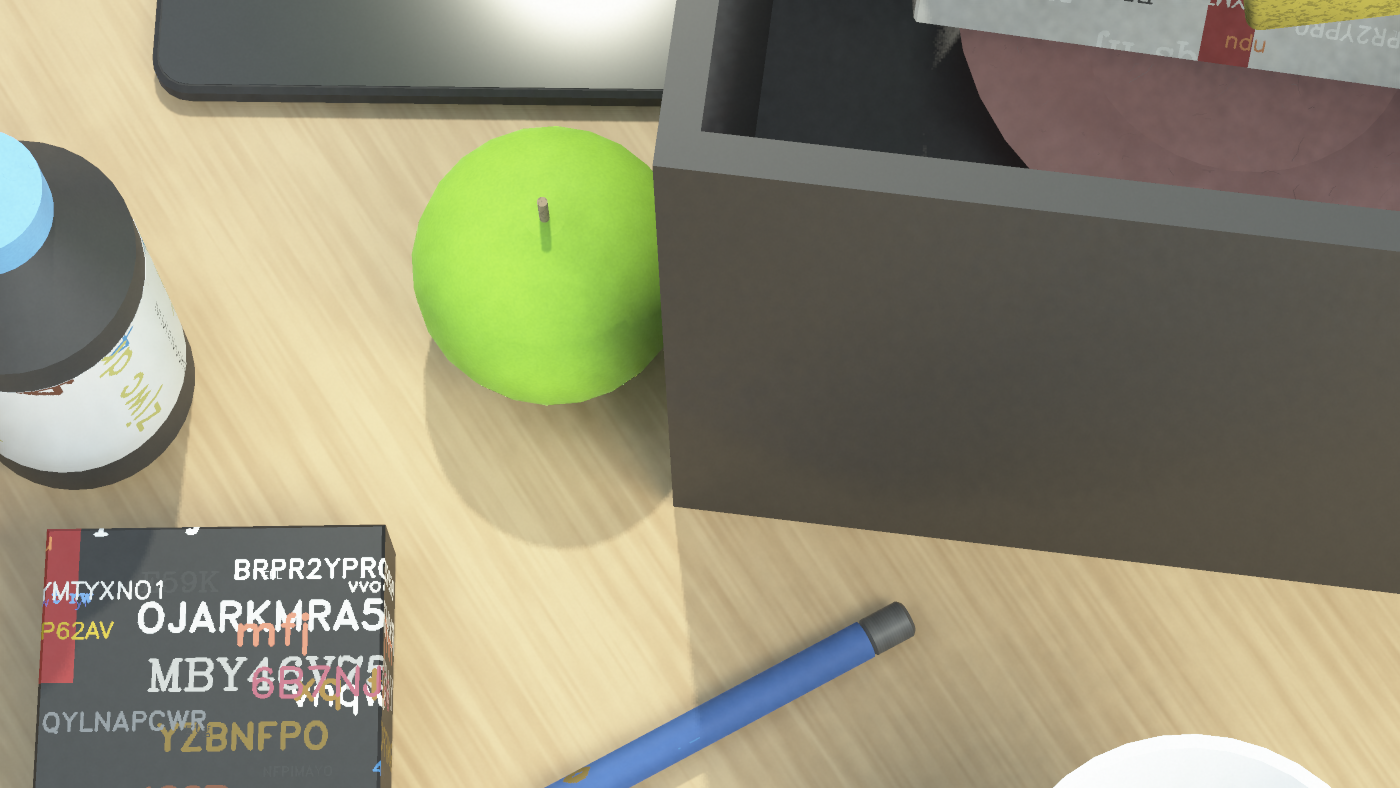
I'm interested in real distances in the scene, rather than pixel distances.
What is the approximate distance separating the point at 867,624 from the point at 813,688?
0.068 ft

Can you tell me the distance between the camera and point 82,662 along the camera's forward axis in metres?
0.798

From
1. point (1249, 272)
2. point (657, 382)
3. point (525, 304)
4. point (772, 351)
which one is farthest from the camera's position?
point (657, 382)

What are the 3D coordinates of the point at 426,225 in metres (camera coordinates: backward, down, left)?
(-0.811, -0.041, 0.067)

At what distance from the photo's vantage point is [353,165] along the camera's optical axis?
34.20 inches

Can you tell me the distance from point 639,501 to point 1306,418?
0.632ft

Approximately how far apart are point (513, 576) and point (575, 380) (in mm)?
58

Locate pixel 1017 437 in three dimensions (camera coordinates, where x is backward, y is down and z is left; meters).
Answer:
(-0.751, 0.010, -0.072)

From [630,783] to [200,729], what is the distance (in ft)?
0.343

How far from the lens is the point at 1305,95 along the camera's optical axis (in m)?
0.863

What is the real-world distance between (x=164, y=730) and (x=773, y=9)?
0.817 feet

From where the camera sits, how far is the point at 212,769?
789 millimetres

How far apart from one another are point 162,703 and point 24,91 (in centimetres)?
18.1

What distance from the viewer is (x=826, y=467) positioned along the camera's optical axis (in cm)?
79.0

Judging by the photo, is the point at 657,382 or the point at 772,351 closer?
the point at 772,351

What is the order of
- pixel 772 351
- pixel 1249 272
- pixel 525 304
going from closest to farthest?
pixel 1249 272
pixel 772 351
pixel 525 304

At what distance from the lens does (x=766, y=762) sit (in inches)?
32.12

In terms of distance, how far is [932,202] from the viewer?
2.058ft

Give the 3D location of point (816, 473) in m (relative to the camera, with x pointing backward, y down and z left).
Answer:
(-0.795, 0.019, -0.028)

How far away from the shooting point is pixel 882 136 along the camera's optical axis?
86.5cm

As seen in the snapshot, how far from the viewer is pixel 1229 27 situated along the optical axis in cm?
81.0

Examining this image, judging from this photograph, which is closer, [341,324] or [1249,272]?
[1249,272]
